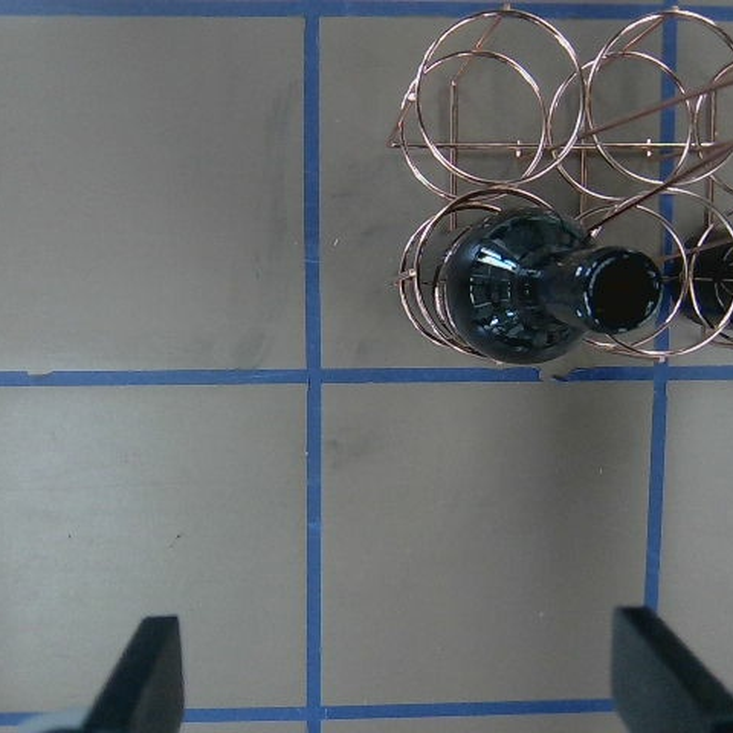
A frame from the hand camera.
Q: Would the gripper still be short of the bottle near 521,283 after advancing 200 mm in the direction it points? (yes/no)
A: no
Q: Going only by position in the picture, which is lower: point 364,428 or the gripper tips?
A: the gripper tips
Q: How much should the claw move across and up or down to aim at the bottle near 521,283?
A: 63 mm to the right, then 81 mm up
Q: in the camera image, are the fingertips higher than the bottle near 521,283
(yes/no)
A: no
